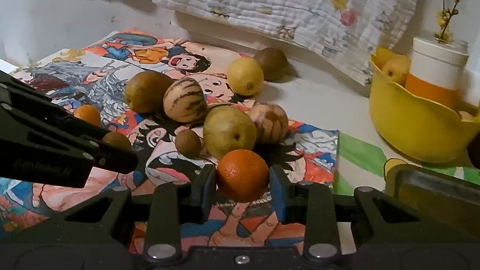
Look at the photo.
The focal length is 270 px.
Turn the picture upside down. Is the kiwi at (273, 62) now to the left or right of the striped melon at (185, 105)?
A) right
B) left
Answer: B
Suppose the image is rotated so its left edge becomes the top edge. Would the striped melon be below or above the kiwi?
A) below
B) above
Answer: B
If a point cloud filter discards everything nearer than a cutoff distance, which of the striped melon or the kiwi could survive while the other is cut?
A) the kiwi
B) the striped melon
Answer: A
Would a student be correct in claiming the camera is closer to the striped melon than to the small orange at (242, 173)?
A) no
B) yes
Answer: A
